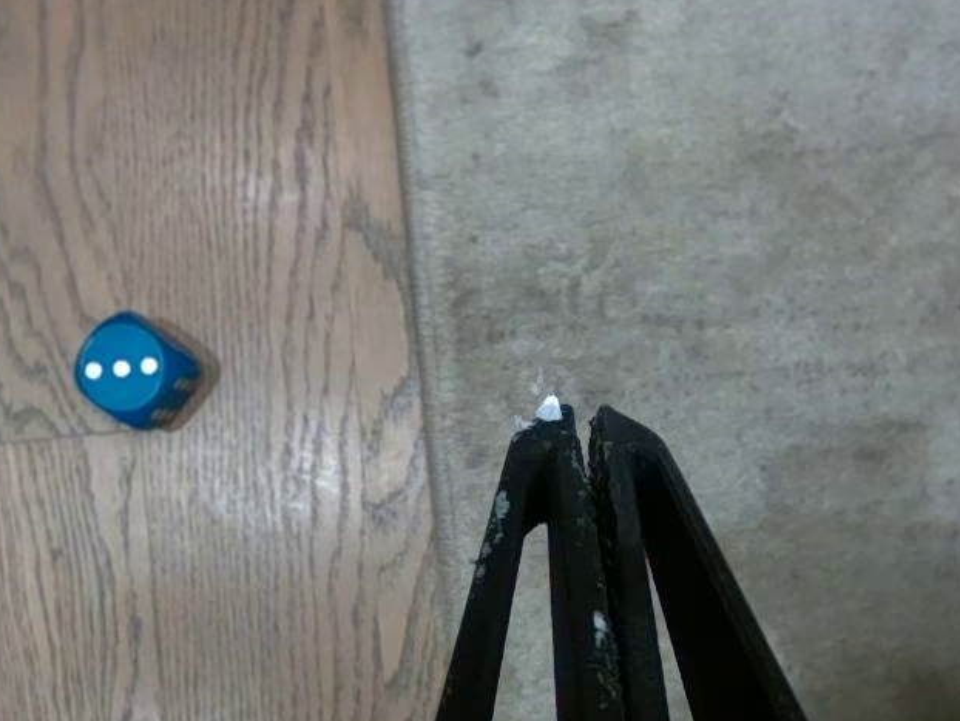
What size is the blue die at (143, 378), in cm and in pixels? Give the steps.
Real size ≈ 5.9 cm
Edges: (87, 337), (181, 407)
Apparent size = √((181 − 87)² + (407 − 337)²) = 117 px
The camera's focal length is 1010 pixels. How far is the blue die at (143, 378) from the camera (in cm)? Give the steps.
Depth = focal length × real size / apparent size = 1010 × 5.9 / 117 = 50.9 cm
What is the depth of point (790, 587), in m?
0.560
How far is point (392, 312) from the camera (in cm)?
56.8
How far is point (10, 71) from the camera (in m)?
0.569
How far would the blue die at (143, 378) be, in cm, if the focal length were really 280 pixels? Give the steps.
Depth = focal length × real size / apparent size = 280 × 5.9 / 117 = 14.1 cm
